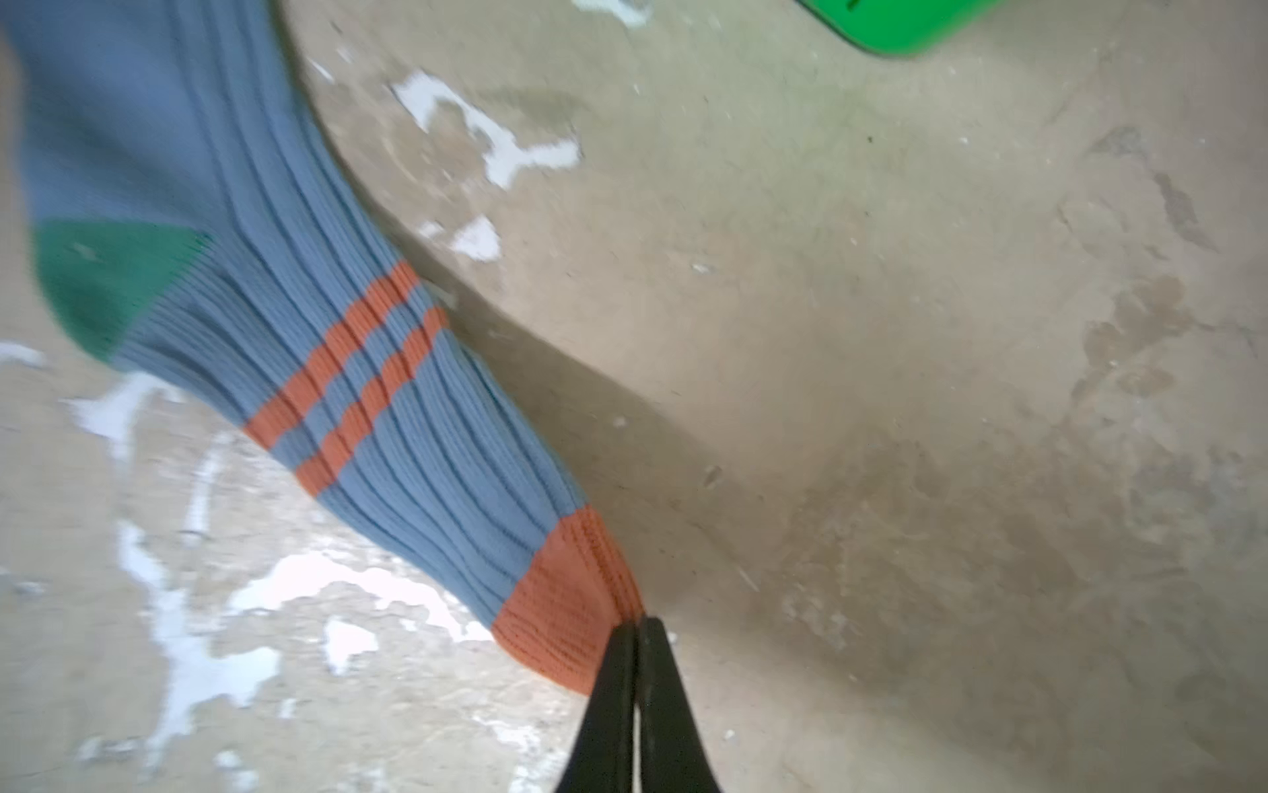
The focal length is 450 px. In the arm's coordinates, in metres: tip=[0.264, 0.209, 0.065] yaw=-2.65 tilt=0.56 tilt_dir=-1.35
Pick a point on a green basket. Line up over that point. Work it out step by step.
Green basket: pixel (918, 28)
Spot straight below the gripper: (606, 566)
Gap right in the image ~ 0.104 m
Gap up in the image ~ 0.172 m
Image right, in the arm's axes = (cos(yaw), sin(yaw)) = (cos(-2.65), sin(-2.65)) = (-0.882, -0.472)
Image up, in the arm's axes = (-sin(yaw), cos(yaw)) = (0.472, -0.882)
Move = gap right * image right + gap up * image up = 0.104 * (-0.882, -0.472) + 0.172 * (0.472, -0.882) = (-0.011, -0.201) m
Goal = tip + move = (0.264, 0.209) + (-0.011, -0.201) = (0.253, 0.008) m
Distance to move = sqrt((-0.011)**2 + (-0.201)**2) = 0.201 m
Lined up before the move (within 0.02 m)? 0.201 >= 0.02, so no
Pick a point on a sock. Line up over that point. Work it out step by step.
Sock: pixel (222, 273)
Spot straight below the gripper: (606, 566)
Gap right in the image ~ -0.117 m
Gap up in the image ~ 0.086 m
Image right, in the arm's axes = (cos(yaw), sin(yaw)) = (cos(-2.65), sin(-2.65)) = (-0.882, -0.472)
Image up, in the arm's axes = (-sin(yaw), cos(yaw)) = (0.472, -0.882)
Move = gap right * image right + gap up * image up = -0.117 * (-0.882, -0.472) + 0.086 * (0.472, -0.882) = (0.144, -0.021) m
Goal = tip + move = (0.264, 0.209) + (0.144, -0.021) = (0.408, 0.188) m
Distance to move = sqrt(0.144**2 + (-0.021)**2) = 0.146 m
Lined up before the move (within 0.02 m)? 0.146 >= 0.02, so no
